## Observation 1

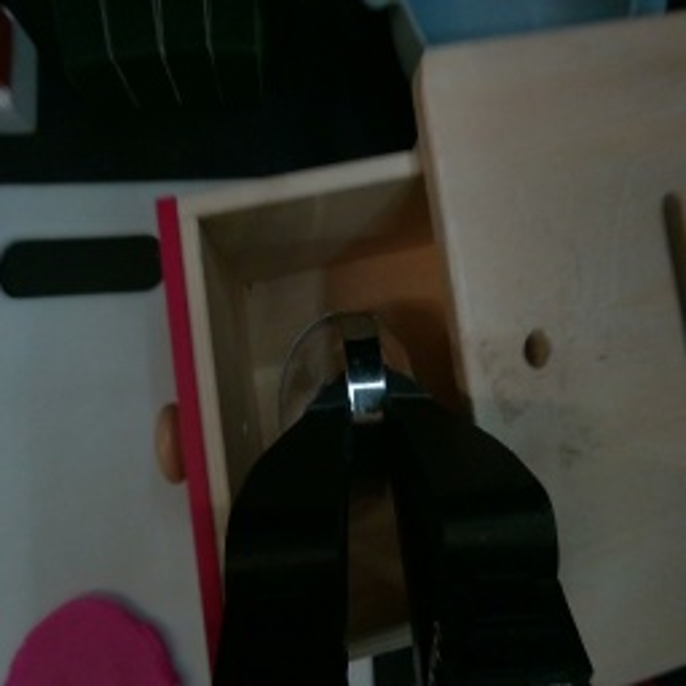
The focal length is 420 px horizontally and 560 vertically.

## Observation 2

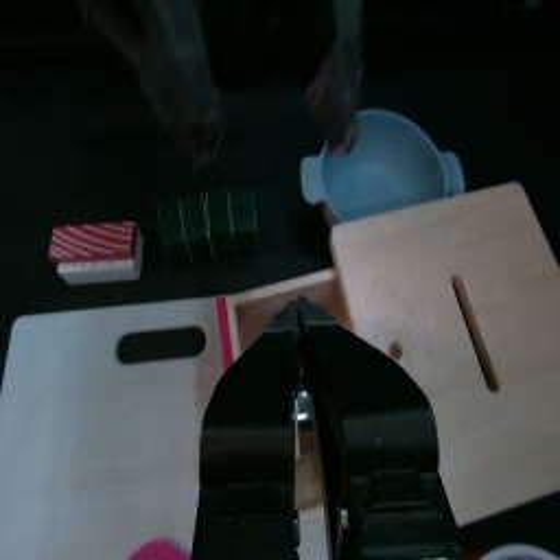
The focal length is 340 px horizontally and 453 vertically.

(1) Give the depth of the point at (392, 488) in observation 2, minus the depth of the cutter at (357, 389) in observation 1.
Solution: -4.6 centimetres
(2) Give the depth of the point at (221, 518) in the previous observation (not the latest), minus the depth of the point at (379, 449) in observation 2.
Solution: 3.9 centimetres
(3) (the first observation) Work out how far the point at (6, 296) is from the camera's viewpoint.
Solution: 19.3 centimetres
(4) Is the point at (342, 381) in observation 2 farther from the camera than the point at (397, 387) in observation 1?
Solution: no
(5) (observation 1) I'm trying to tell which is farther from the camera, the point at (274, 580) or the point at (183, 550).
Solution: the point at (183, 550)
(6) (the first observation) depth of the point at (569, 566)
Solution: 12.1 centimetres
